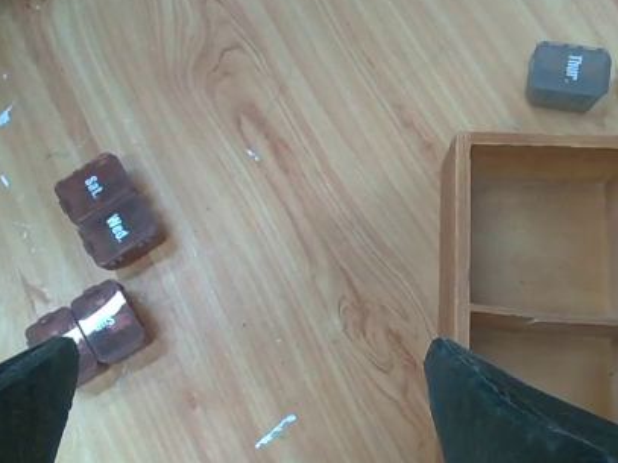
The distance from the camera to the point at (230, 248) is 33.4 cm.
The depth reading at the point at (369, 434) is 30.4 cm.
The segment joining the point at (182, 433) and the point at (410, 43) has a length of 26.0 cm.
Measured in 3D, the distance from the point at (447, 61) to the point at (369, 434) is 21.8 cm.
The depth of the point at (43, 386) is 12.5 cm.
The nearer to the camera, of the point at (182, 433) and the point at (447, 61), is the point at (182, 433).
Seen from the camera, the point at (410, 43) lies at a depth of 36.3 cm.
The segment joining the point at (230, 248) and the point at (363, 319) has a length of 8.5 cm.
